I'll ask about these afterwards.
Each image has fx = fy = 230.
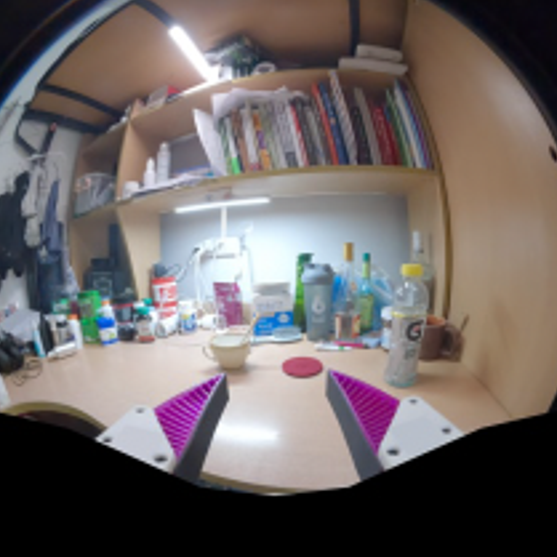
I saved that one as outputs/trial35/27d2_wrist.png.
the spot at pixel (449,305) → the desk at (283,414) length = 514 mm
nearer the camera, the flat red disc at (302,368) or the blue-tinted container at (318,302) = The flat red disc
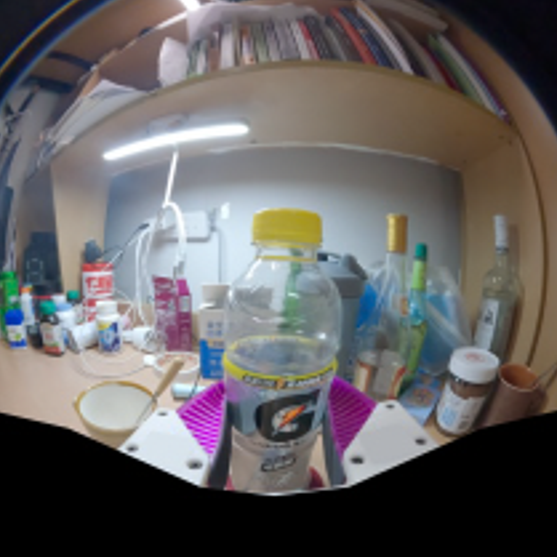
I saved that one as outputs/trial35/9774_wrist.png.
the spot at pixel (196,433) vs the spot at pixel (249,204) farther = The spot at pixel (249,204)
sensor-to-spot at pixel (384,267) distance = 303 mm
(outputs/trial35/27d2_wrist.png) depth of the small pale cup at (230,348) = 477 mm
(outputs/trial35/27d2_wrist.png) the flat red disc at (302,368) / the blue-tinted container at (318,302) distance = 212 mm
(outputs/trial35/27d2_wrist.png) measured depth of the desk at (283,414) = 341 mm
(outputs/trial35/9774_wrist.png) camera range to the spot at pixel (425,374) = 348 mm
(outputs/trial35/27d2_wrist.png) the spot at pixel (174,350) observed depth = 599 mm
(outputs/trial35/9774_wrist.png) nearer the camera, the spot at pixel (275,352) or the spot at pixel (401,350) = The spot at pixel (275,352)
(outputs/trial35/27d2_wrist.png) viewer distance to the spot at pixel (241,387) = 428 mm
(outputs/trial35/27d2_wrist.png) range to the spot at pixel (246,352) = 509 mm
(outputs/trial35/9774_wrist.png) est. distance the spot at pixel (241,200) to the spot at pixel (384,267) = 453 mm
